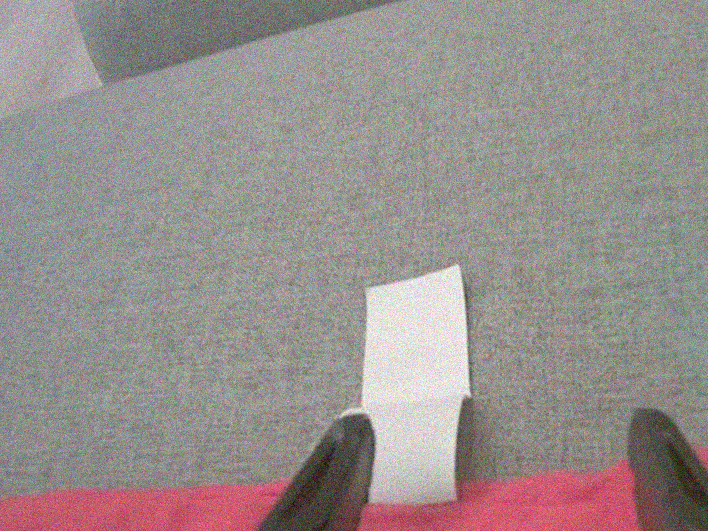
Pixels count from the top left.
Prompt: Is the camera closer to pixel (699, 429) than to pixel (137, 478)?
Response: Yes

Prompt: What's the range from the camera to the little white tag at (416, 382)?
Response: Approximately 5.5 in

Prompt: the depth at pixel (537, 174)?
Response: Approximately 6.3 in

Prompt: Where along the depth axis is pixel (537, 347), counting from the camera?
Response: Approximately 5.2 in

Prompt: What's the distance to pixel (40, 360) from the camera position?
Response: Approximately 7.9 in

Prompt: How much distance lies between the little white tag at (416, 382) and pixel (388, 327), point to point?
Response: Approximately 0.7 in

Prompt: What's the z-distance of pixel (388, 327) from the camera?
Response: Approximately 6.0 in

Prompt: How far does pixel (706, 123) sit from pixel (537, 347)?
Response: Approximately 2.8 in

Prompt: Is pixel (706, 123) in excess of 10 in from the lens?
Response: No

